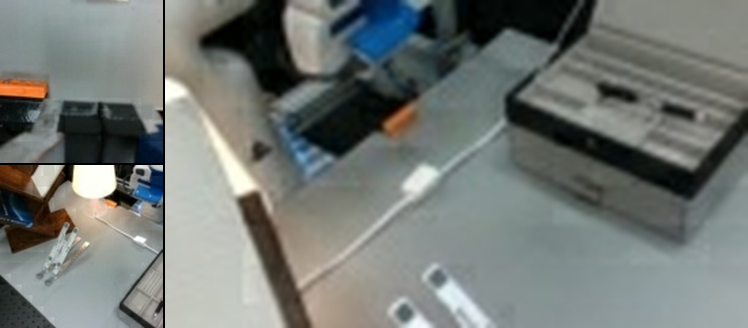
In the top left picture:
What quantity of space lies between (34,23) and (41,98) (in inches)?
3.34

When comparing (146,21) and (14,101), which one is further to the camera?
(14,101)

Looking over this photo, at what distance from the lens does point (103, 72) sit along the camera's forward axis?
245 mm

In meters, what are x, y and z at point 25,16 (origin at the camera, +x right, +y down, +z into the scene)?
(-0.067, -0.075, 0.220)

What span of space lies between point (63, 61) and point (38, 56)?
2.9cm

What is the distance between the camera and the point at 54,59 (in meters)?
0.239

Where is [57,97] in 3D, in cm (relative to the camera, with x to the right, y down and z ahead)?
(-3.9, 1.2, 26.1)

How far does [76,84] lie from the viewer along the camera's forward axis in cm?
25.3

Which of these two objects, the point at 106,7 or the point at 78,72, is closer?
the point at 106,7

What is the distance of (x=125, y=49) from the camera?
0.760 ft

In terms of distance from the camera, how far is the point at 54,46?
0.764 feet

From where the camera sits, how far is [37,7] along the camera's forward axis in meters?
0.216

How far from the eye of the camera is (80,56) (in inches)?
9.31

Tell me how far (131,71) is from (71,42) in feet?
0.253

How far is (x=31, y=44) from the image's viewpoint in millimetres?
232

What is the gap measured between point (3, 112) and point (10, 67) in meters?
0.055

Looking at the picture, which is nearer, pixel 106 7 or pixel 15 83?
pixel 106 7

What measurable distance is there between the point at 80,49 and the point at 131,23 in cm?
6.1

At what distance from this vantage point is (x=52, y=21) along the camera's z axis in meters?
0.221

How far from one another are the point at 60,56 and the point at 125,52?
0.075m

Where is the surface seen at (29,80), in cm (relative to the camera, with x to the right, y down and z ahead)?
(-7.2, -0.9, 25.3)
